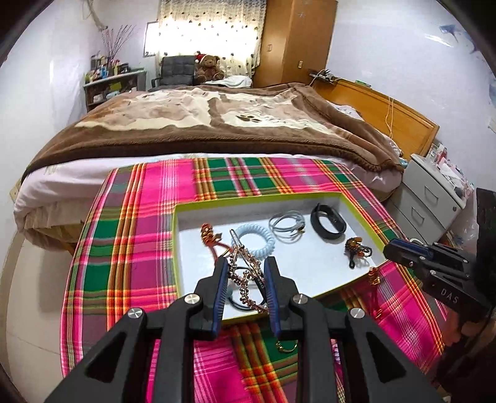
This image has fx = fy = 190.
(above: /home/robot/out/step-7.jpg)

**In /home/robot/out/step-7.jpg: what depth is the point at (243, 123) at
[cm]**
78.4 centimetres

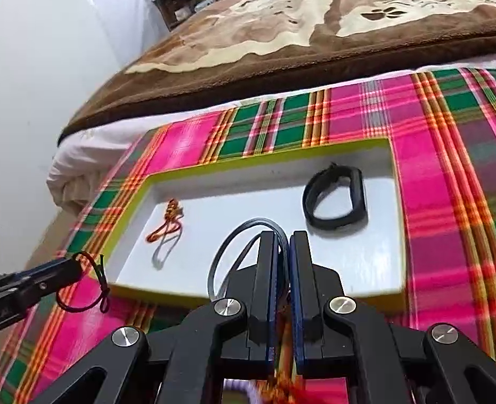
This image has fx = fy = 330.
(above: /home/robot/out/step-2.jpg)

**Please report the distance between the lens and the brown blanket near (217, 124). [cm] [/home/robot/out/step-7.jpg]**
68.3 centimetres

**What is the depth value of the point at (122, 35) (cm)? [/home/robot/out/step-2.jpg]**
189.7 centimetres

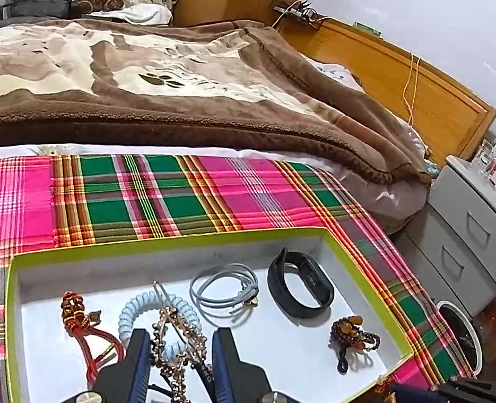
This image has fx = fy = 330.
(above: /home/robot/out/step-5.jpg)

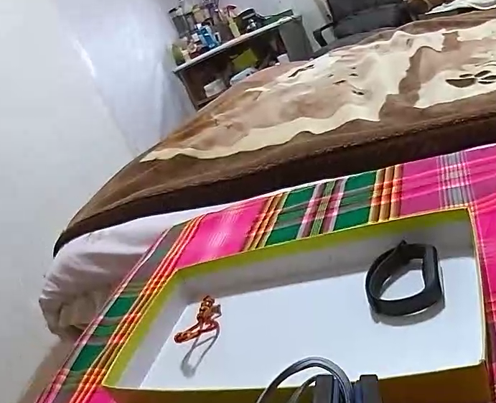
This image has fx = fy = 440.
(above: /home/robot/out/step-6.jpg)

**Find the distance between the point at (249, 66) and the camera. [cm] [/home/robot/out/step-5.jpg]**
140.3 centimetres

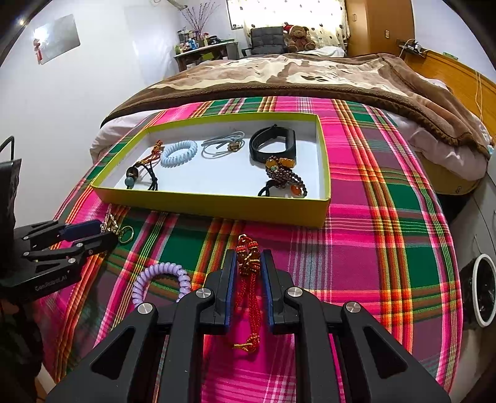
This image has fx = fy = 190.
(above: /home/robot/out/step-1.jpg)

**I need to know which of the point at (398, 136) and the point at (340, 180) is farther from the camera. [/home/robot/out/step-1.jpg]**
the point at (398, 136)

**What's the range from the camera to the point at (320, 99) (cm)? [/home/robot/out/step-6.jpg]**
111.0 centimetres

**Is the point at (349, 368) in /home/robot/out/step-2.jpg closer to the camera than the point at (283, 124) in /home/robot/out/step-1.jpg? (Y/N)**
Y

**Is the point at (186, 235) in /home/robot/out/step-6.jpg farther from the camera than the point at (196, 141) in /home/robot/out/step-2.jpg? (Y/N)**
Y

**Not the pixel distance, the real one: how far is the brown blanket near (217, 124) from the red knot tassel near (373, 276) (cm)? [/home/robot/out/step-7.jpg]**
70.6 centimetres

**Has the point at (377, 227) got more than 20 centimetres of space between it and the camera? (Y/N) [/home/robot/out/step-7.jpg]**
Y

